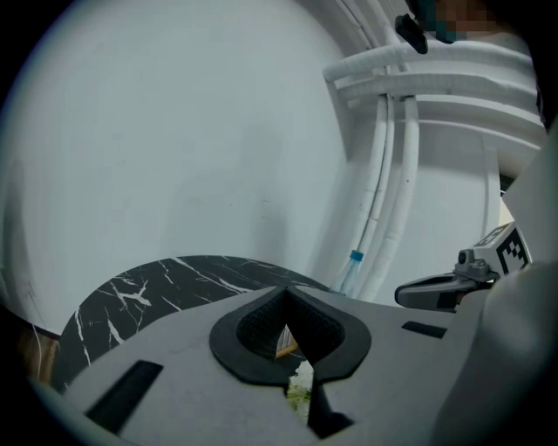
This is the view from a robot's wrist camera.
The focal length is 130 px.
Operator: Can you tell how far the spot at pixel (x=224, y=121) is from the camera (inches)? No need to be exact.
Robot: Depth: 16 in.
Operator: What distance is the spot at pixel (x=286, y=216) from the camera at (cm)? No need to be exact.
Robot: The depth is 72 cm.
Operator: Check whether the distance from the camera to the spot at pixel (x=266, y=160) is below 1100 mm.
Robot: Yep.
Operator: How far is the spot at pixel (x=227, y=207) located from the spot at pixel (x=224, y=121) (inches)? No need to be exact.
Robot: Just about 14 in.
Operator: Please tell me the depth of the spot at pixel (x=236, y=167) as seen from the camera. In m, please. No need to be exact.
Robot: It's 0.49 m away.
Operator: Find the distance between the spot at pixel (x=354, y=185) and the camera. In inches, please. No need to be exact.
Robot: Approximately 35 in.
